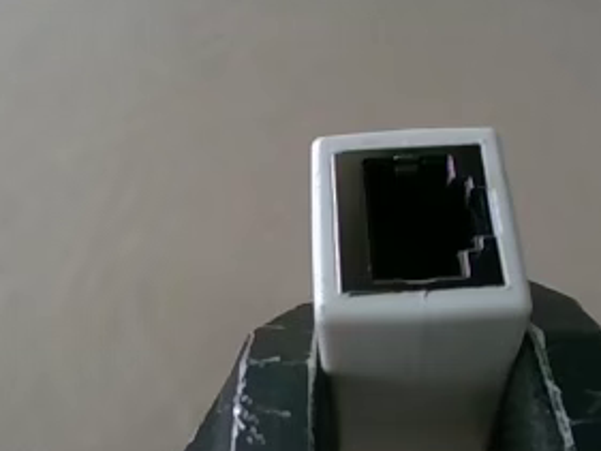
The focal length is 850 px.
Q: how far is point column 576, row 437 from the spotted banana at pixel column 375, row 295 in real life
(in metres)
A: not in view
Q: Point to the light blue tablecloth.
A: light blue tablecloth not visible
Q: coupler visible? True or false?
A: true
